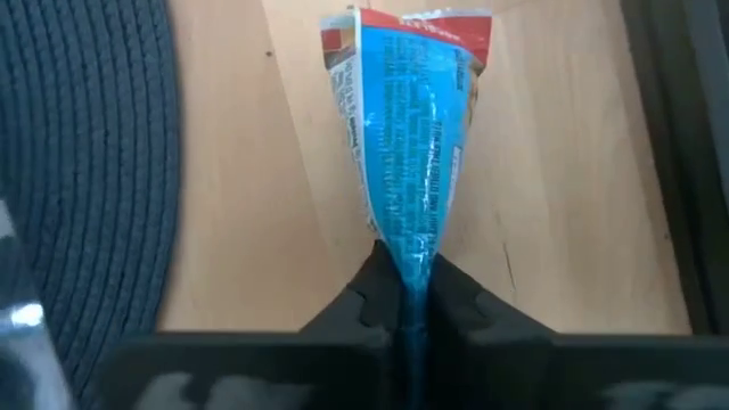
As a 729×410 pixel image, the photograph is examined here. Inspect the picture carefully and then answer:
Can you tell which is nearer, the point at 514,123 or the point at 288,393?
the point at 288,393

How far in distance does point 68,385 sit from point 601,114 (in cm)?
18.5

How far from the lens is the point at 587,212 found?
0.11 metres

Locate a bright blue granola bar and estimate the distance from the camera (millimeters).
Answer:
(406, 136), 79 millimeters

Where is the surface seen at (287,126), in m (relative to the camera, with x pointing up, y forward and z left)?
(0.023, 0.110, 0.023)

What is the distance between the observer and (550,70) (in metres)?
0.10

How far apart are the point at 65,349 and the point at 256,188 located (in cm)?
8.2

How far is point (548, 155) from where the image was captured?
10.6 centimetres

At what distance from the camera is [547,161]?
106 mm

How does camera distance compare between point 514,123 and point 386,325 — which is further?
point 514,123

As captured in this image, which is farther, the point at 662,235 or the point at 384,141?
the point at 662,235

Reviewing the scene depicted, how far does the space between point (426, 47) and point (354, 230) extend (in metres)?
0.06

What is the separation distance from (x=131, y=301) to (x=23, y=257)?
3.8 centimetres

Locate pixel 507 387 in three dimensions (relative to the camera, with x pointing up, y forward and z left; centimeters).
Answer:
(-1.9, 3.8, -1.5)

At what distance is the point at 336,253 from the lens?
11.2 cm

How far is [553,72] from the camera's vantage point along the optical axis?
10.4 cm

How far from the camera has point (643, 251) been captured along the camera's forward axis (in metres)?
0.11

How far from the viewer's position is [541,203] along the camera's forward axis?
0.11 meters
